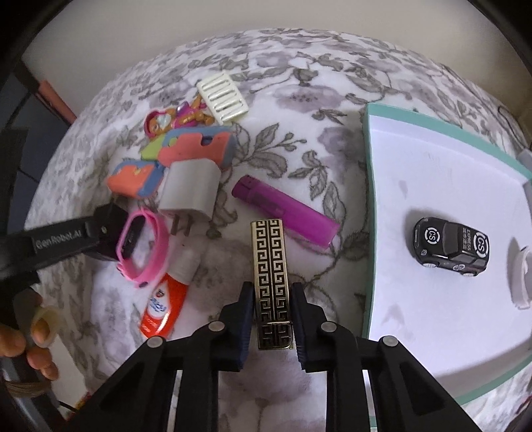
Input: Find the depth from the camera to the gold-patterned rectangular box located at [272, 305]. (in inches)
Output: 4.4 in
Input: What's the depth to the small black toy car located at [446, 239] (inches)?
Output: 3.8 in
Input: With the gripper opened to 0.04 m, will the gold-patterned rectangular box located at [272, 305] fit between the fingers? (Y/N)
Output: Y
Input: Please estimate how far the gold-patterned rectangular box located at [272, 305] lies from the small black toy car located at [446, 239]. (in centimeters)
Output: 12.1 cm
